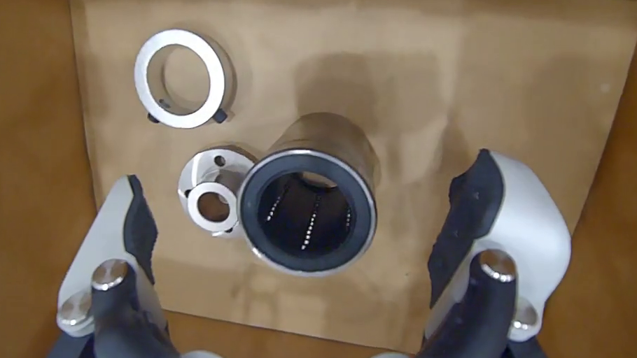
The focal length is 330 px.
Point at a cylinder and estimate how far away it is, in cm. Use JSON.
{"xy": [306, 199], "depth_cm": 16.9}
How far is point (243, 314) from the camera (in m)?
0.226
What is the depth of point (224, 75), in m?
0.162
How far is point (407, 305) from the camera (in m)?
0.201
